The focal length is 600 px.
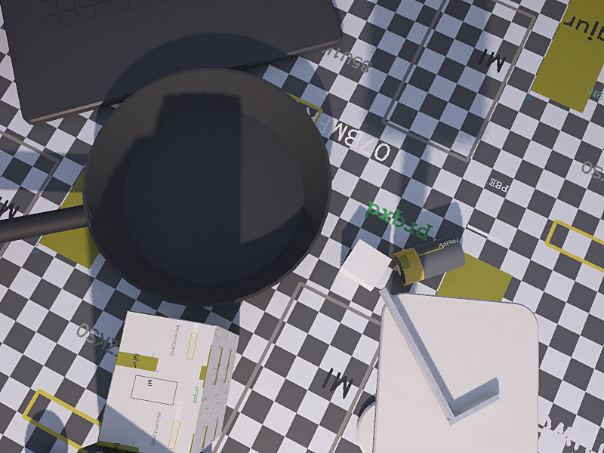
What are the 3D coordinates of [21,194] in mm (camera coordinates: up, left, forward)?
(33, 290, 623)

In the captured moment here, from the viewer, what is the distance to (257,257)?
60.4 cm

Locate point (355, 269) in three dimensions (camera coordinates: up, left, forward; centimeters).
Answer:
(-4.1, -5.2, 57.7)

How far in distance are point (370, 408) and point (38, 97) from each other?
18.30 inches

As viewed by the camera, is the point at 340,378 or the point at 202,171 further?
the point at 202,171

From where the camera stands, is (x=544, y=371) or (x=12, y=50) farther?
(x=12, y=50)

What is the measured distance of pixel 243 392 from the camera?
1.898ft

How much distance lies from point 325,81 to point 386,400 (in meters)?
0.41

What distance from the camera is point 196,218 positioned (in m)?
0.61

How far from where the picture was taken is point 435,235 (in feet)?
2.01

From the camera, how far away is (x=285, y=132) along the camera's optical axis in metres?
0.62

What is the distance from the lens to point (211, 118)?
2.090 ft

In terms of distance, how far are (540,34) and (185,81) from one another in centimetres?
39.0

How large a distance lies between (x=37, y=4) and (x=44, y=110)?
127mm

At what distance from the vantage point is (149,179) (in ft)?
2.04

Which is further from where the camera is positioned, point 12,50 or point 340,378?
point 12,50

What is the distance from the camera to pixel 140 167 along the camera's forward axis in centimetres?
62.5
